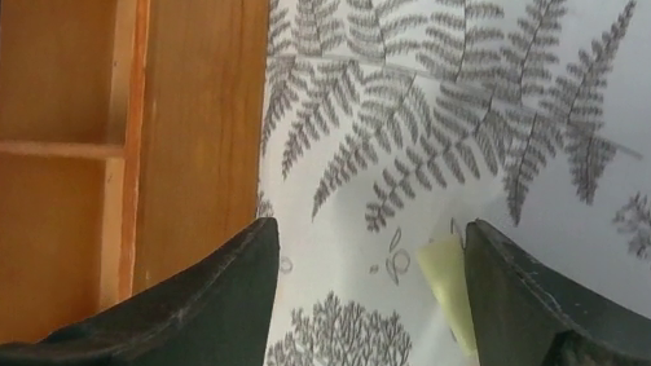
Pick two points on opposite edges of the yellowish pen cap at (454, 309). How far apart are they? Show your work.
Real size ≈ 3.2 cm
Edge pixels: (436, 238), (465, 353)
Size in the image = √((465 - 436)² + (353 - 238)²) = 119 px
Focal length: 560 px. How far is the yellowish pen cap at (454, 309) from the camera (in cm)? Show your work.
Depth = focal length × real size / size in the image = 560 × 3.2 / 119 = 15.1 cm
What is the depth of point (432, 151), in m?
0.161
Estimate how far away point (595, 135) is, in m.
0.138
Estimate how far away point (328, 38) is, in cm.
18.3
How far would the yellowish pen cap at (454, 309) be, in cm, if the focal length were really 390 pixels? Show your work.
Depth = focal length × real size / size in the image = 390 × 3.2 / 119 = 10.5 cm
